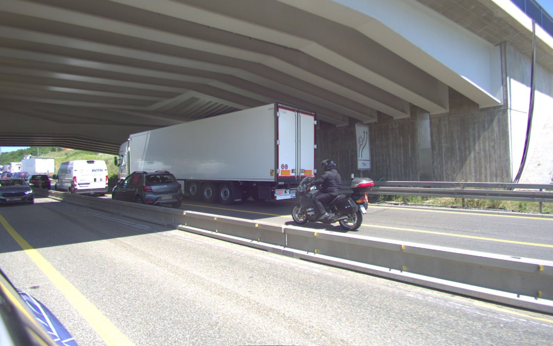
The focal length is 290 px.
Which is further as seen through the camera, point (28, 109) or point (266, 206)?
point (28, 109)

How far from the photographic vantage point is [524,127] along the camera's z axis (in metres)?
14.2

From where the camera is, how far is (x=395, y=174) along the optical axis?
16.6 meters

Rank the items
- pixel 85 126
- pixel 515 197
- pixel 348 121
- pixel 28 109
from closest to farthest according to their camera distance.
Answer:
pixel 515 197 → pixel 348 121 → pixel 28 109 → pixel 85 126

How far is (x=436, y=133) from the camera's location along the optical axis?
49.7 ft

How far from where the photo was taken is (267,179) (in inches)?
430

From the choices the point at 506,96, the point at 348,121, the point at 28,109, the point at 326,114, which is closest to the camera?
the point at 326,114

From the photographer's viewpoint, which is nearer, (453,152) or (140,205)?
(140,205)

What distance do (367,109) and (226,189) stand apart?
33.2 ft

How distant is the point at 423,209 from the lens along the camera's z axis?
10144 millimetres

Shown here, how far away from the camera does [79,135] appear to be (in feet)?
99.6

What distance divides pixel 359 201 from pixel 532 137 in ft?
46.4

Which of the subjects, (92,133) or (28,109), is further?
(92,133)

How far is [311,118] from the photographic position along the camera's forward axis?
11.3 meters

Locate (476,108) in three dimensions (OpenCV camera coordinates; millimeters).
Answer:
(9930, -3000, 13967)

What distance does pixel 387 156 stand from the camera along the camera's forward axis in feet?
55.5

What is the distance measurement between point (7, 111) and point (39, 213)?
59.6 ft

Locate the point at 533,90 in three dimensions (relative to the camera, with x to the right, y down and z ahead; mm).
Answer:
(13819, -4204, 15179)

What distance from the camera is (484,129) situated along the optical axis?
13.8m

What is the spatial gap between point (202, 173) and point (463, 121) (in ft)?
43.0

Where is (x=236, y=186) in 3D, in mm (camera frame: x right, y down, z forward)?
(-1557, 610, 12337)

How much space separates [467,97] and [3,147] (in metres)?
45.4

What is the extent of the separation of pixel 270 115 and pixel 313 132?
1896 millimetres
